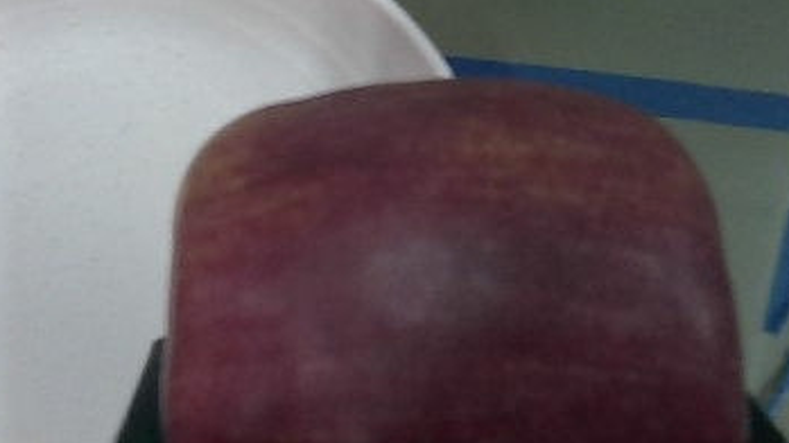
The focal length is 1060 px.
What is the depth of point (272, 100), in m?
0.267
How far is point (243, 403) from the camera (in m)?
0.125
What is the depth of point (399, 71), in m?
0.252
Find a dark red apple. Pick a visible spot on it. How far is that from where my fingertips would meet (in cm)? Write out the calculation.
Where the fingertips would meet: at (429, 392), depth ≈ 15.9 cm
Dark red apple: at (457, 405), depth ≈ 12.1 cm
Forward = object depth − fingertip depth = 12.1 − 15.9 = -3.8 cm
Right of the fingertips ≈ 0.1 cm
Down from the fingertips ≈ -0.8 cm
Straight-line distance = √(forward² + right² + down²) = √((-3.8)² + 0.1² + (-0.8)²) = 3.9 cm
